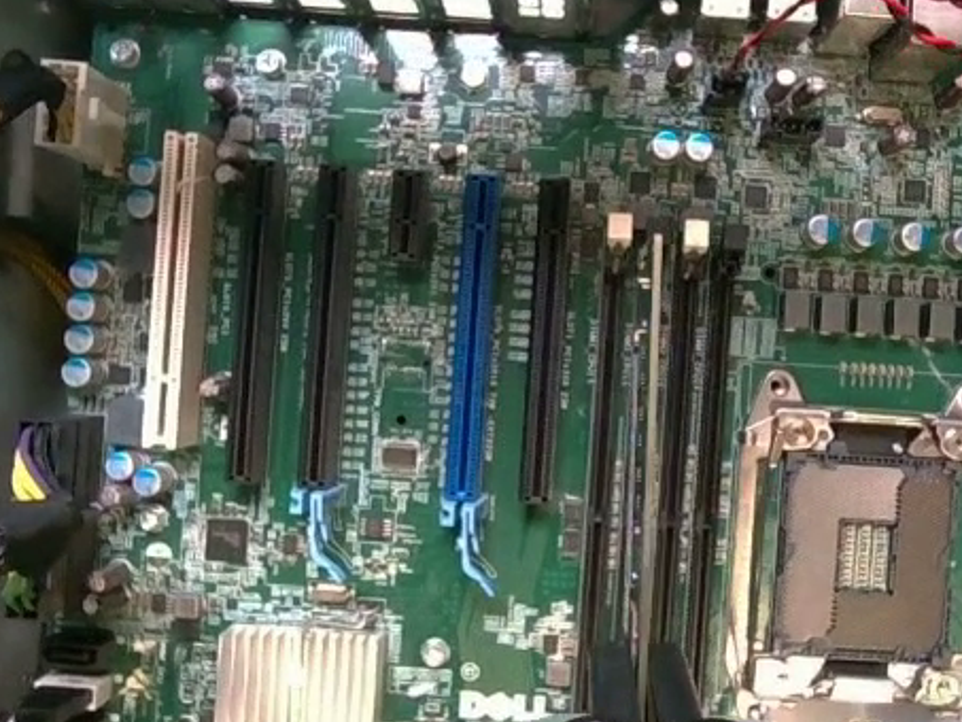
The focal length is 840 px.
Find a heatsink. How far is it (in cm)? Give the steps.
Pixel: (298, 686)
Edge pixels: (215, 705), (378, 714)
Span in the image = √((378 - 215)² + (714 - 705)²) = 163 px
True span ≈ 4.5 cm
Depth = focal length · true span / span in the image = 840 · 4.5 / 163 = 23.2 cm
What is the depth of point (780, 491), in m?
0.240
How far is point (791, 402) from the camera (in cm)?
24.1
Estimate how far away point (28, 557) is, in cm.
17.5
